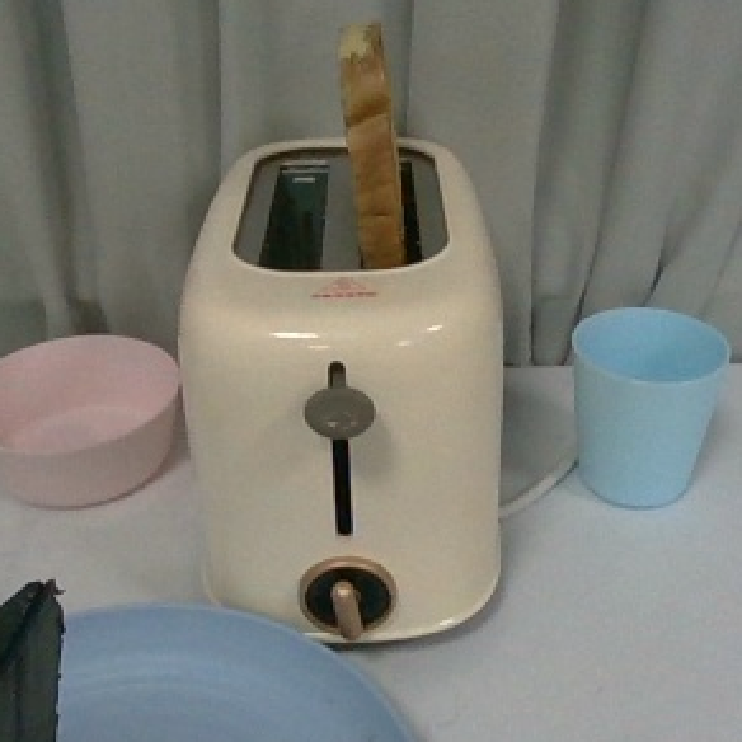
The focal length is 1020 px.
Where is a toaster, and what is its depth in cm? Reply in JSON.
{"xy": [341, 384], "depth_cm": 36.4}
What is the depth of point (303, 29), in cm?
49.3
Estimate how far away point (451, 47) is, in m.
0.494
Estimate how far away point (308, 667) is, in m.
0.407
